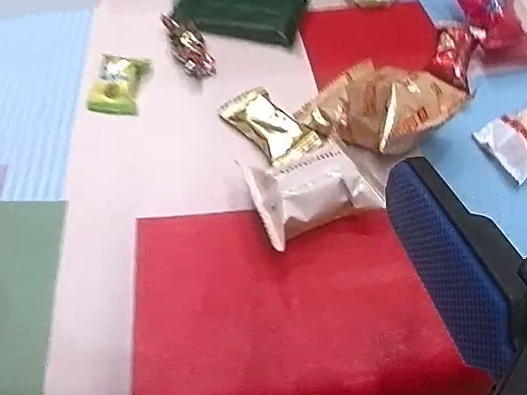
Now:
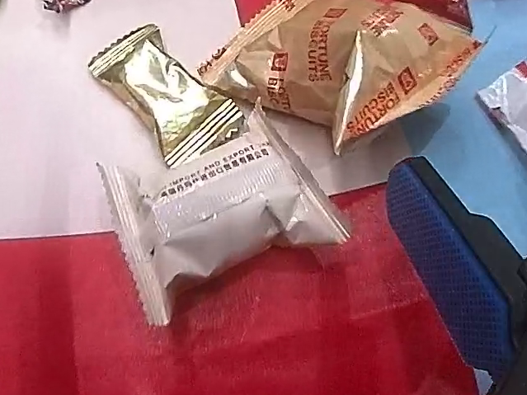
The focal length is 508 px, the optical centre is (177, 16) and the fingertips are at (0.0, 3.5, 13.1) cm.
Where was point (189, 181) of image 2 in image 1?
[295, 166]
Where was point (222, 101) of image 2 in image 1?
[309, 132]
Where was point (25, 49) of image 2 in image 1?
[171, 100]
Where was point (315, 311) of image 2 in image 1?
[370, 253]
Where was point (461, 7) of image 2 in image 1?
[462, 80]
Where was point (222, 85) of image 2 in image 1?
[309, 124]
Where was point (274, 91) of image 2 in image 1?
[342, 125]
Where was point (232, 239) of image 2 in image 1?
[322, 199]
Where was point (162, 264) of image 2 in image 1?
[280, 211]
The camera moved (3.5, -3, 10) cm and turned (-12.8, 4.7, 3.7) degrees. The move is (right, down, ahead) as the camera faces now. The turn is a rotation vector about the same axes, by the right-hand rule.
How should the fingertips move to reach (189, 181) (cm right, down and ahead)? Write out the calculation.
Same point in image 1: (295, 166)
Lens distortion: small
With the camera's turn undone = (295, 166) rotated by (12.8, -4.7, -3.7) degrees = (253, 41)
Shift in y = 41 − 181 = -140 px
Pixels from centre = 41 − 16 = 25 px
Depth = (focal length × move down − pixels from centre × move ahead) / shift = (508 × (-3) − 25 × 10) / (-140) = (-1524 − 250) / (-140) = -1774 / (-140) = 12.7 cm
Right of the camera ≈ 0.3 cm
Down from the camera ≈ 4.3 cm
Offset = (right, down, depth) − fingertips = (0.3, 4.3, 12.7) − (0.0, 3.5, 13.1) = (0.3, 0.8, -0.4) cm
If I closed now, would that point be between the fingertips? yes
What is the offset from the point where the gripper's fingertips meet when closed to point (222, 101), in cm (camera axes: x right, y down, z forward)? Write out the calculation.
Same point in image 1: (309, 132)
Lens distortion: small
With the camera's turn undone = (309, 132) rotated by (12.8, -4.7, -3.7) degrees = (266, 9)
Shift in y = 9 − 101 = -92 px
Pixels from centre = 9 − 16 = -7 px
Depth = (focal length × move down − pixels from centre × move ahead) / shift = (508 × (-3) − (-7) × 10) / (-92) = (-1524 − (-70)) / (-92) = -1454 / (-92) = 15.8 cm
Right of the camera = (x − centre x) × depth / focal length = (222 − 177) × 15.8 / 508 = 1.4 cm
Down from the camera = (y − centre y) × depth / focal length = (101 − 16) × 15.8 / 508 = 2.6 cm
Offset = (right, down, depth) − fingertips = (1.4, 2.6, 15.8) − (0.0, 3.5, 13.1) = (1.4, -0.9, 2.7) cm
If I closed now, would that point be between the fingertips? no
